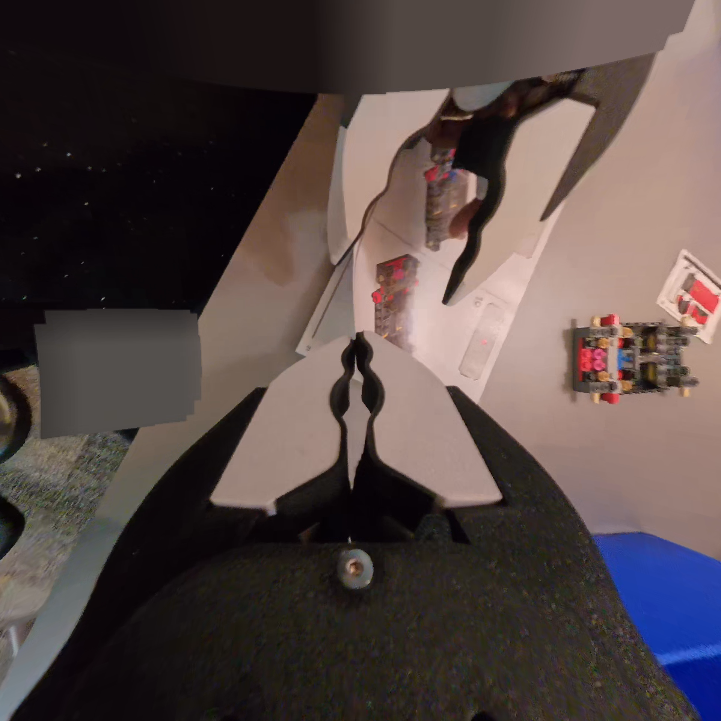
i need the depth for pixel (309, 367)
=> 104 mm or so.
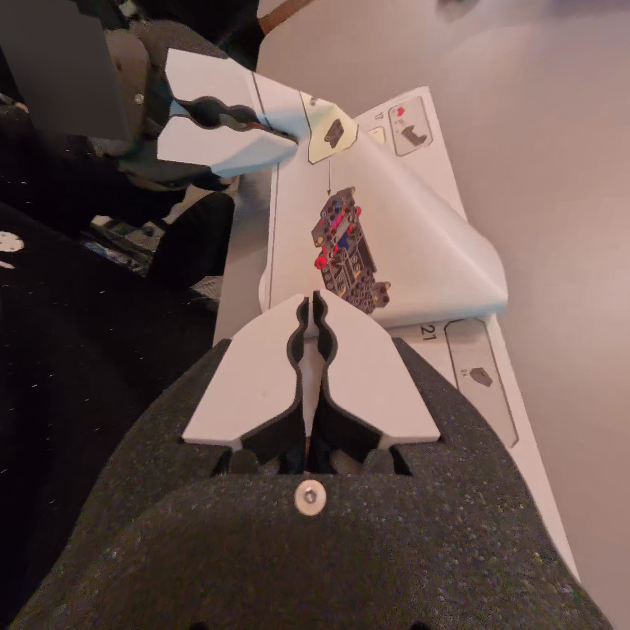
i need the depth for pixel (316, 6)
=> 335 mm or so.
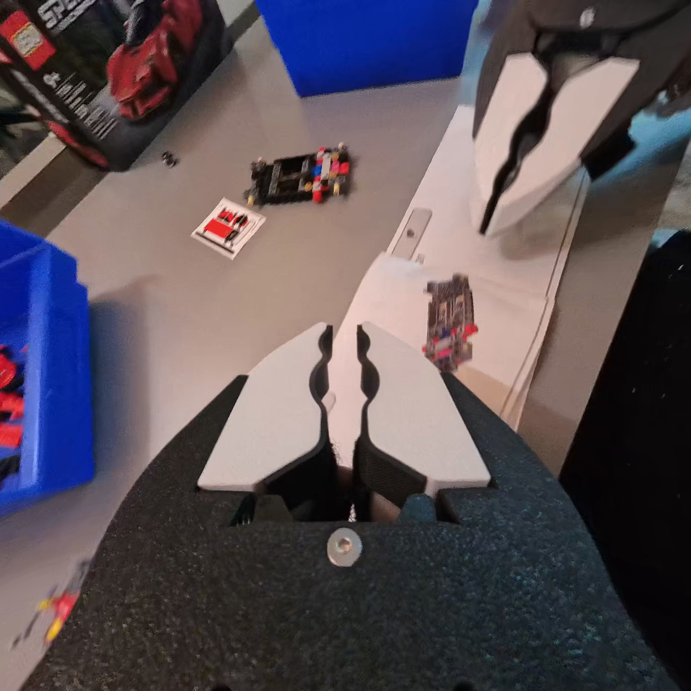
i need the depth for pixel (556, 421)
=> 175 mm or so.
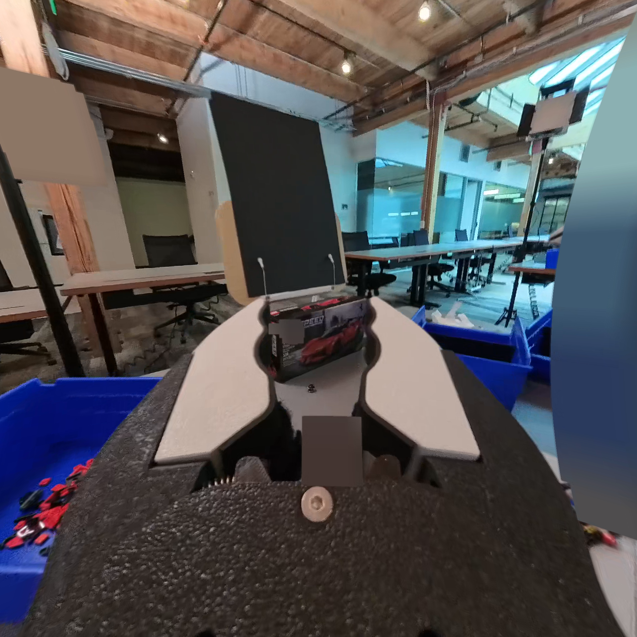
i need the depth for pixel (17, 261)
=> 4392 mm or so.
